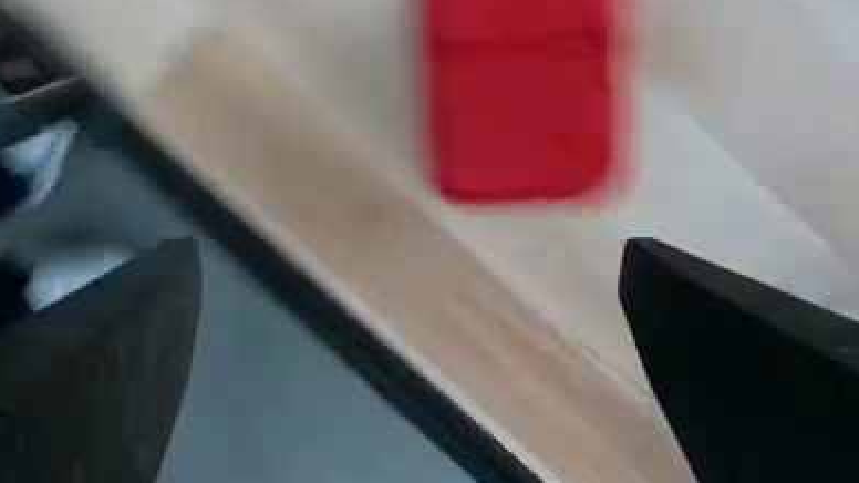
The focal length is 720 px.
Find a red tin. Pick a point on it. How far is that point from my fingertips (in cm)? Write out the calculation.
Where the fingertips would meet: at (418, 268), depth ≈ 10.9 cm
Red tin: at (525, 65), depth ≈ 16.5 cm
Forward = object depth - fingertip depth = 16.5 - 10.9 = 5.6 cm
Right of the fingertips ≈ 3.0 cm
Down from the fingertips ≈ -3.7 cm
Total distance = sqrt(forward^2 + right^2 + down^2) = sqrt(5.6^2 + 3.0^2 + (-3.7)^2) = 7.4 cm
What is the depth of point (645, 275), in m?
0.098
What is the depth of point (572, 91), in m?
0.164
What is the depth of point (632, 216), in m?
0.250
